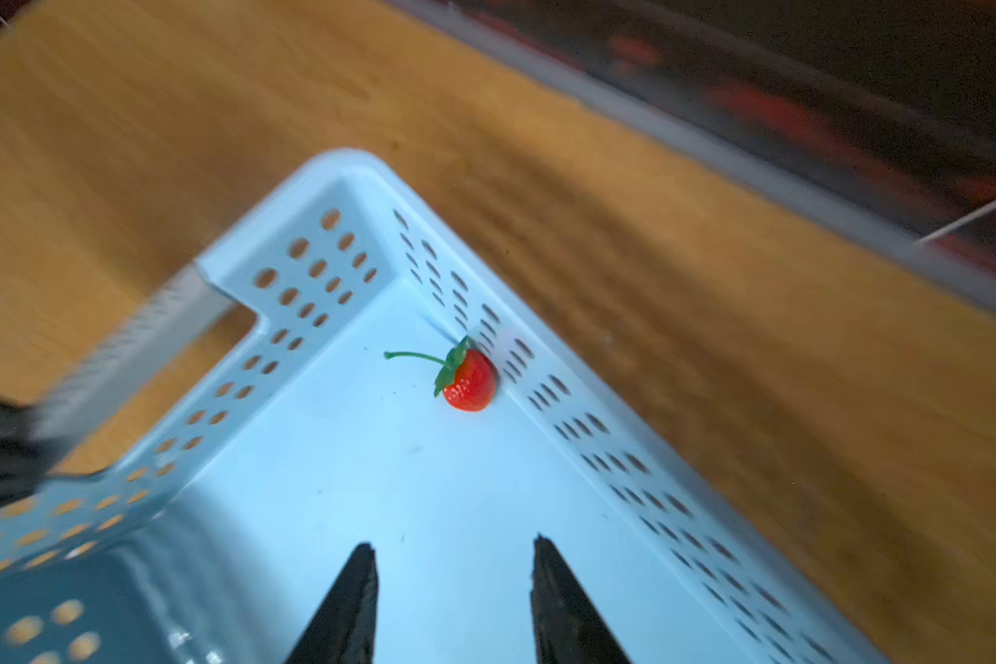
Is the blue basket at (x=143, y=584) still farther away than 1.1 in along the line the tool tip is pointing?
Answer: Yes.
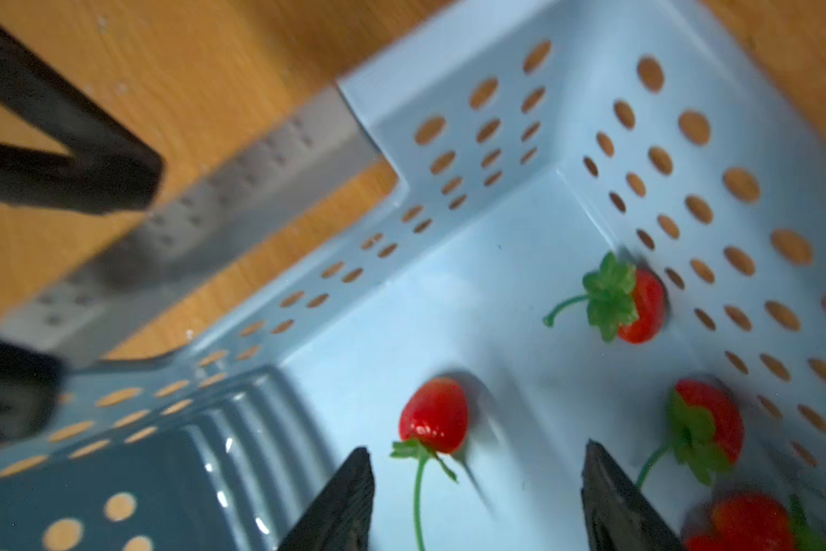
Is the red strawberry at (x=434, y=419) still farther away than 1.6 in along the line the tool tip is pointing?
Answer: No.
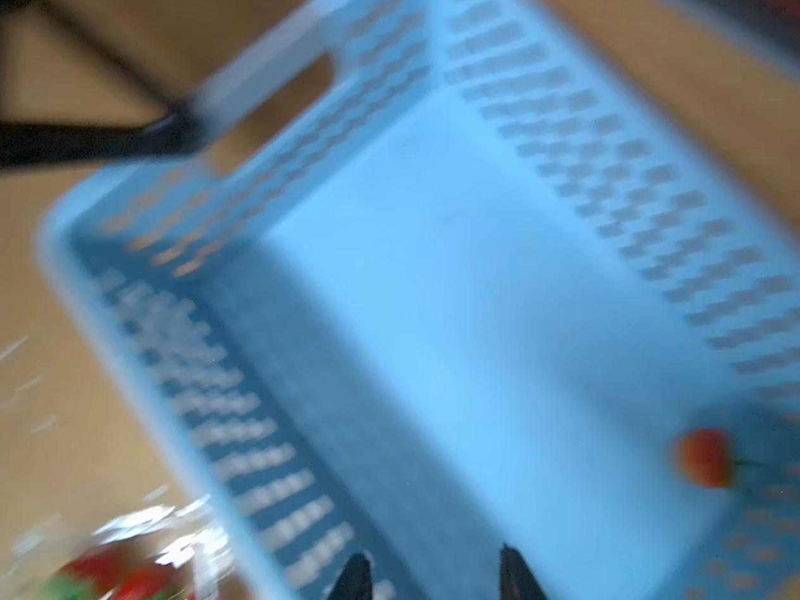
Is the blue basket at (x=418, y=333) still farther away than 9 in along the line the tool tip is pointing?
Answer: No.
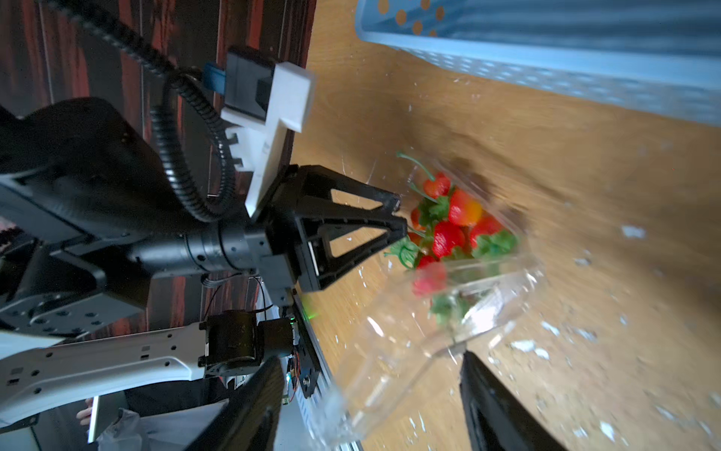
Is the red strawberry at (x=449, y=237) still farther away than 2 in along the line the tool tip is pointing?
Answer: Yes.
